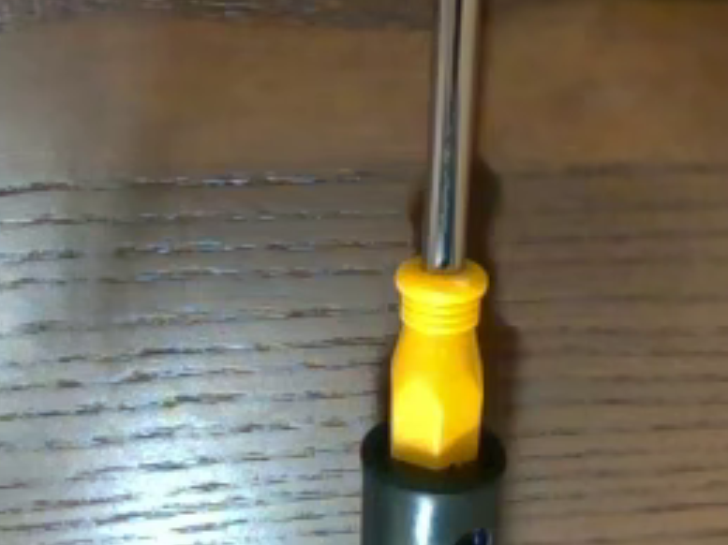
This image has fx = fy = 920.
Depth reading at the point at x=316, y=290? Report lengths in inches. About 4.5 in from the camera.
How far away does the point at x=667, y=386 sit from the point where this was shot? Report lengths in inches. The camera is 4.8 in from the point at x=667, y=386.
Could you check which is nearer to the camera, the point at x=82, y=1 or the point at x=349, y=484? Going with the point at x=82, y=1.
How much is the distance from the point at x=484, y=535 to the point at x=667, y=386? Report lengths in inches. Around 1.3 in.
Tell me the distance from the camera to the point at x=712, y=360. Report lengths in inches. It's about 4.7 in away.
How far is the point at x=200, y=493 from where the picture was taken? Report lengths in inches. The camera is 5.0 in from the point at x=200, y=493.
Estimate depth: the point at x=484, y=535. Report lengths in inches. It's roughly 4.4 in from the lens.
